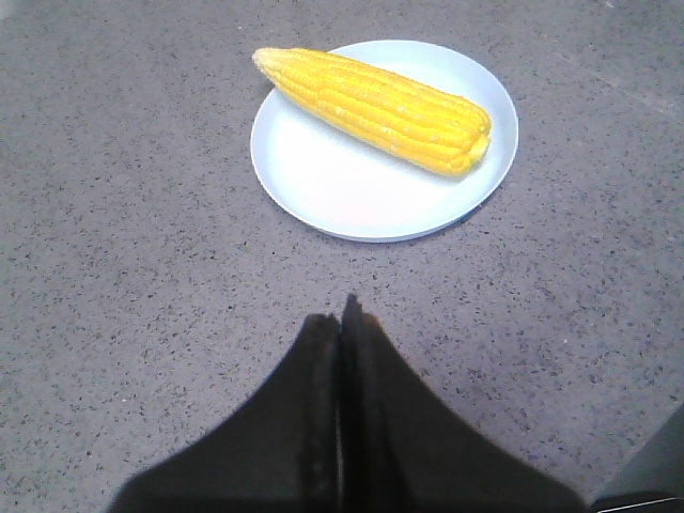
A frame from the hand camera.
* **object width the cob located at column 433, row 128 (centimeters):** 4.7
